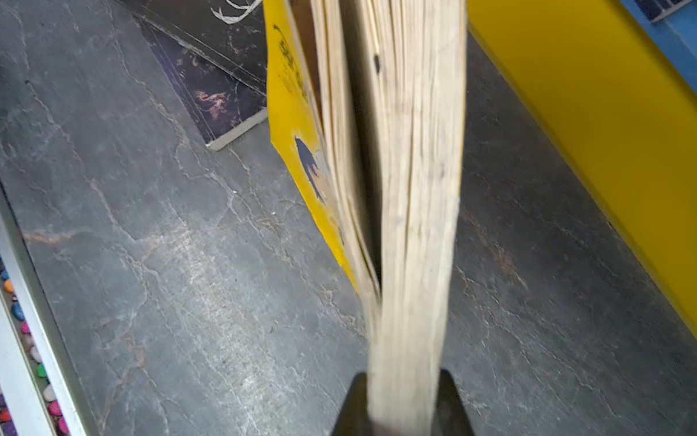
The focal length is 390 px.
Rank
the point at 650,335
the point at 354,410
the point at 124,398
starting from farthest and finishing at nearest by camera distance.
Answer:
the point at 124,398, the point at 650,335, the point at 354,410

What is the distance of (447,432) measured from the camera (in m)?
0.075

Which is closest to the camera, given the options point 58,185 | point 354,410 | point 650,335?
point 354,410

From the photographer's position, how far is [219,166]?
0.314m

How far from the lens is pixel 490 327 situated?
27.9 cm

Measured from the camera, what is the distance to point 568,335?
272 mm

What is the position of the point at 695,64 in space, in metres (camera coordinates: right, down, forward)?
(0.150, -0.061, 0.145)

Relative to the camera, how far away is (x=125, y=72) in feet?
1.085

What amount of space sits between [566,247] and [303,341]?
20.3 cm

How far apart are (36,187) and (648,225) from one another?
1.514ft

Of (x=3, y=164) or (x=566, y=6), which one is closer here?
(x=566, y=6)

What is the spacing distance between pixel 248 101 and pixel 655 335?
13.37 inches

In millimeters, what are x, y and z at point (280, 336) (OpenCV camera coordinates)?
(-46, 77, 296)

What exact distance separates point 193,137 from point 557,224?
0.289 m

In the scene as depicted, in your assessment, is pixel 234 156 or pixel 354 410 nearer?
pixel 354 410

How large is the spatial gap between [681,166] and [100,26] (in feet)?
1.560

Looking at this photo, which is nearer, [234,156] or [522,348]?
[522,348]

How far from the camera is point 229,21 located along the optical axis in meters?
0.292

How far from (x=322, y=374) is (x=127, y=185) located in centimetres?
19.9

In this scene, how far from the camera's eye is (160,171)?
319mm

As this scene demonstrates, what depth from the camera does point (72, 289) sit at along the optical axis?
12.49 inches

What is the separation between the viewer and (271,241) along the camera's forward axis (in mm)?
303

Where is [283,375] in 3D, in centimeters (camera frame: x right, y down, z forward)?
(-4.2, 10.1, 29.3)
